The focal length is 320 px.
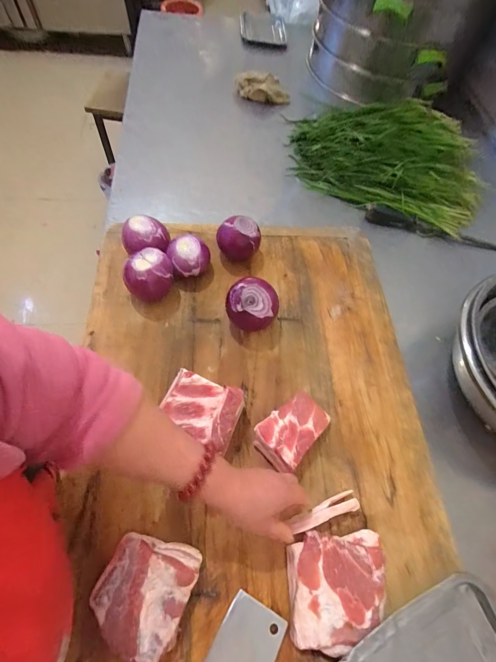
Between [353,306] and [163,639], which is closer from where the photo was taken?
[163,639]

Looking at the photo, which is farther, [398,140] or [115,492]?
[398,140]

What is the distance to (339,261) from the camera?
688mm

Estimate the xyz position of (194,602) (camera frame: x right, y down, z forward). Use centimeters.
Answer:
(-6.9, 35.2, 40.3)

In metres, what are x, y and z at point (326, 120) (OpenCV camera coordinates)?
(0.224, -0.604, 0.923)

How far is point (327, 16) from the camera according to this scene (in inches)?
44.19

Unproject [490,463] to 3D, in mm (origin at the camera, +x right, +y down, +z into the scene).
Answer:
(497, 271, 643)

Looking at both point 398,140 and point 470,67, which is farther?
point 470,67

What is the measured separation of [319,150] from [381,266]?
0.37 metres

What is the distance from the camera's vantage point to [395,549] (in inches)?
17.22

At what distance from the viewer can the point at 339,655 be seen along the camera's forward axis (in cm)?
36.3

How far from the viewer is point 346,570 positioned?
0.40m

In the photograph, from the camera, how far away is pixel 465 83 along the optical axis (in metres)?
1.19

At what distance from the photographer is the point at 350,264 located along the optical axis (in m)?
0.69

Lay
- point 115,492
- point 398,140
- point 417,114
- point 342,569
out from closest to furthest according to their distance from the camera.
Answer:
1. point 342,569
2. point 115,492
3. point 398,140
4. point 417,114

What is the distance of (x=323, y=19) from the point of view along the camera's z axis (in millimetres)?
1130

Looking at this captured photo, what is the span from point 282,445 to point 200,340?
234 millimetres

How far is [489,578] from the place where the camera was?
0.61 m

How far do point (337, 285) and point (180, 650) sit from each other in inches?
24.17

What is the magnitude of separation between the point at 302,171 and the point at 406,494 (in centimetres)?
82.6

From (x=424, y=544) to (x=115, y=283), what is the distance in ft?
2.18

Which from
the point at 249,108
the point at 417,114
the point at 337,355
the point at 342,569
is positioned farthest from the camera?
the point at 249,108

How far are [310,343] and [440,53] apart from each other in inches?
39.54
